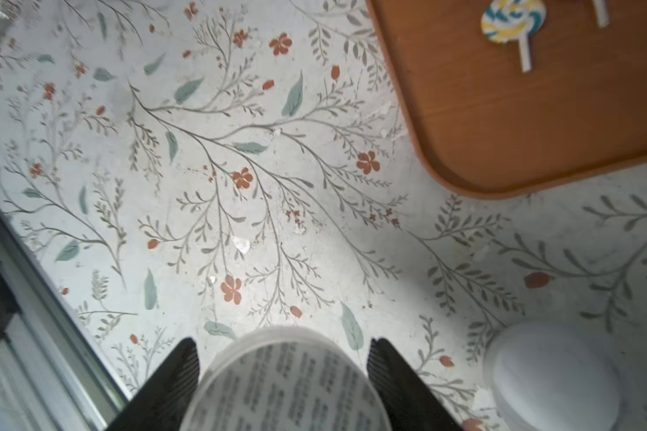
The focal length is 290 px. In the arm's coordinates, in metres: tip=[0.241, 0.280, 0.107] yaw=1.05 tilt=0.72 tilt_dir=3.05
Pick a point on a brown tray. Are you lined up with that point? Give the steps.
Brown tray: pixel (612, 104)
Going straight down, the gripper lands at: (288, 357)
Gap right in the picture ≈ 0.136 m
Gap up in the picture ≈ 0.098 m
Picture right, in the arm's axes = (cos(yaw), sin(yaw)) = (cos(1.05), sin(1.05)) = (0.498, 0.867)
Picture up, in the arm's axes = (-sin(yaw), cos(yaw)) = (-0.867, 0.498)
Move = gap right × picture right + gap up × picture up = 0.136 × (0.498, 0.867) + 0.098 × (-0.867, 0.498) = (-0.017, 0.167) m
Goal = tip + move = (0.241, 0.280) + (-0.017, 0.167) = (0.224, 0.447) m
Length of the move = √((-0.017)² + 0.167²) = 0.168 m
Lined up (within 0.02 m)? 0.168 ≥ 0.02, so no
